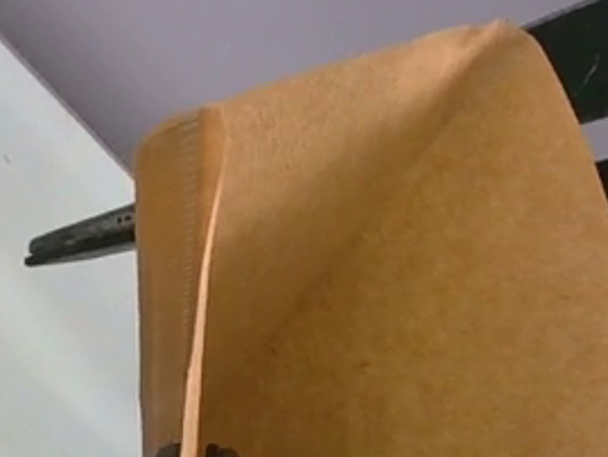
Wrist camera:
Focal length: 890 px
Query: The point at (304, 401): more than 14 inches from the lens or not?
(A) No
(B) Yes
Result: A
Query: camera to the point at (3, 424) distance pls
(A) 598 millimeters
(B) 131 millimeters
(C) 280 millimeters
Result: A
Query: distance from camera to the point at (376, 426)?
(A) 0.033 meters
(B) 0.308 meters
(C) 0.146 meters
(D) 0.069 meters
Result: C
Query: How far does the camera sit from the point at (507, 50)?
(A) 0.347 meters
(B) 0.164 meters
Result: B
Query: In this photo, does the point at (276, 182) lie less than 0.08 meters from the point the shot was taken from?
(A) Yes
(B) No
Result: B
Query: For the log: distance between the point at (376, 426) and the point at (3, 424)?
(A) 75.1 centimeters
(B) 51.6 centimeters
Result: B
